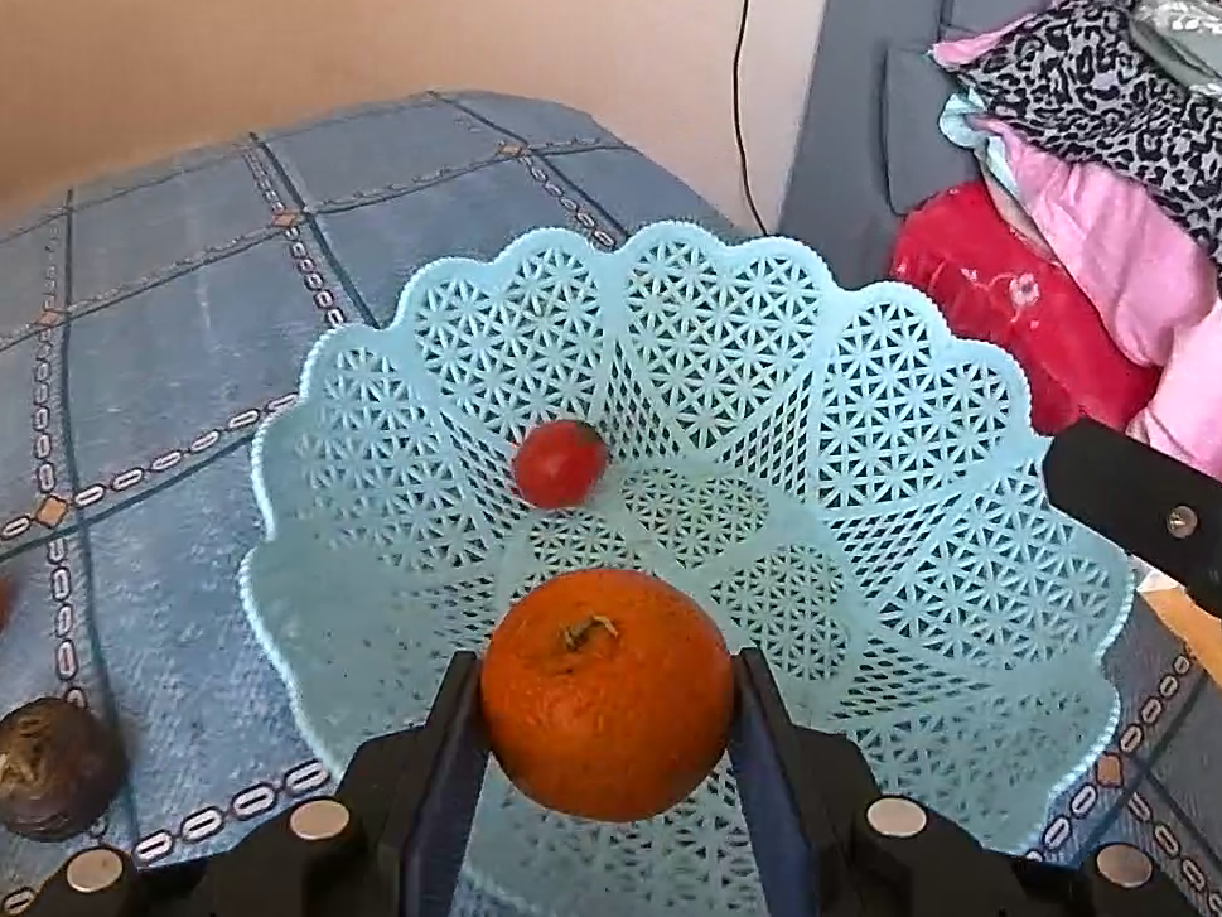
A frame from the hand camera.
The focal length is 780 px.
the depth move for the basket located at column 821, row 463 to reach the dark brown fruit located at column 51, row 758, relative to the camera, is closer
If the basket located at column 821, row 463 were picked up and set down at the dark brown fruit located at column 51, row 758, it would have traveled across the image to the left.
the on-screen vertical direction for getting the basket located at column 821, row 463 to the dark brown fruit located at column 51, row 758 is down
Since the dark brown fruit located at column 51, row 758 won't move, the tomato located at column 563, row 457 must go to the left in the image to meet it.
In distance from the camera, the tomato located at column 563, row 457 compared with the dark brown fruit located at column 51, row 758 is farther.
Vertical direction of the dark brown fruit located at column 51, row 758 from the tomato located at column 563, row 457 in the frame: down
